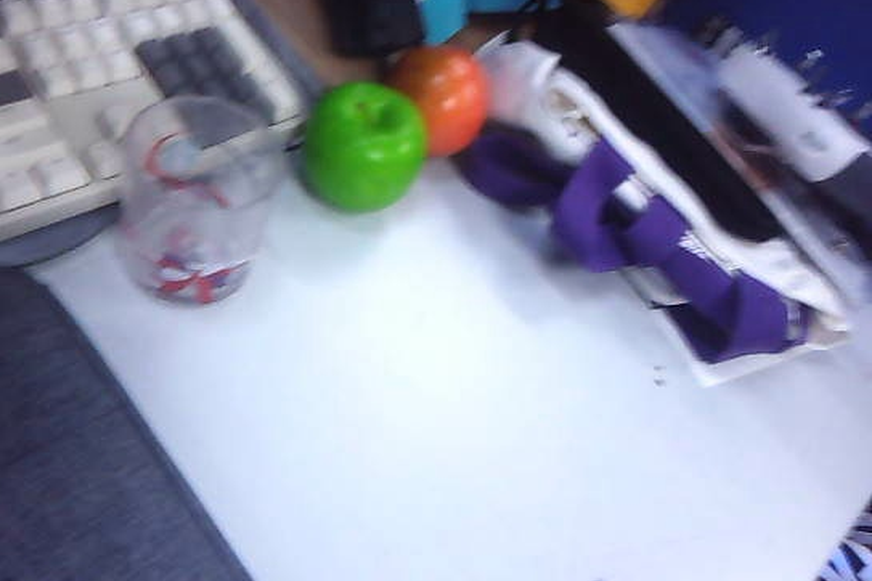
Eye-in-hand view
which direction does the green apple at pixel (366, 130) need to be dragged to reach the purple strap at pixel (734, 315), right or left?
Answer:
right
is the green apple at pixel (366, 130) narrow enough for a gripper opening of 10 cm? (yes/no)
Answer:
Yes
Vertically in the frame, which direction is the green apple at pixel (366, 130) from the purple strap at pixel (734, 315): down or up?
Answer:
up
